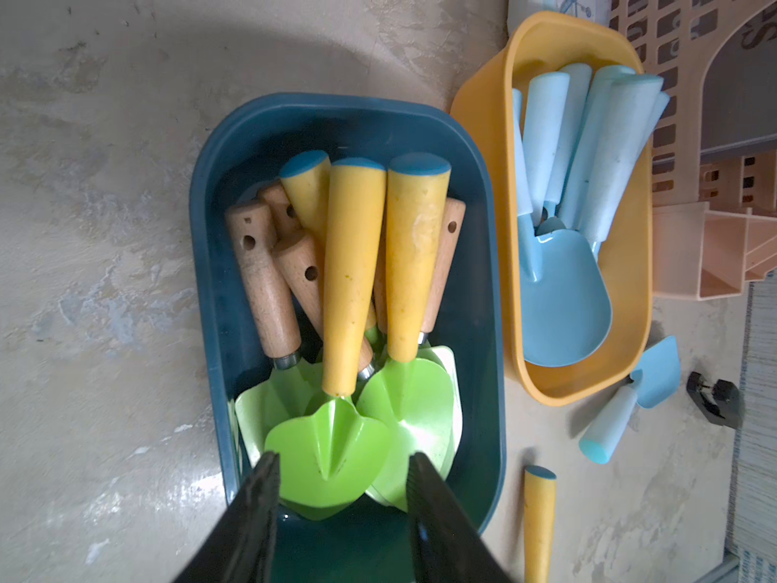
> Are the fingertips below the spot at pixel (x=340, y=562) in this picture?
No.
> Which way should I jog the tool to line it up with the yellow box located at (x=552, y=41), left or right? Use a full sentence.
In this image, the yellow box located at (x=552, y=41) sits on the gripper's right.
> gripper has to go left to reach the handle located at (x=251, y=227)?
yes
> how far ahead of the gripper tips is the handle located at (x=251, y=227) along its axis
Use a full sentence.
For the fingertips to be even with the handle located at (x=251, y=227), the arm must advance 9.7 centimeters.
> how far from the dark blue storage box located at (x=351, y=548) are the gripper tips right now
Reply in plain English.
Straight-line range from the fingertips to the dark blue storage box located at (x=351, y=548): 14.9 centimeters.
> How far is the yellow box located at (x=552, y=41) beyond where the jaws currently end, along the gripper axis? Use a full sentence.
The remaining forward travel before the fingers are even with the yellow box located at (x=552, y=41) is 20.0 centimeters.
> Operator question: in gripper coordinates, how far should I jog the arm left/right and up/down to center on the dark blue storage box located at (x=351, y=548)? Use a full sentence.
Aligning the claw with the dark blue storage box located at (x=351, y=548) in the gripper frame takes 0.1 centimeters right and 14.1 centimeters down.
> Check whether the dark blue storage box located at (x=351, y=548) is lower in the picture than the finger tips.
Yes.
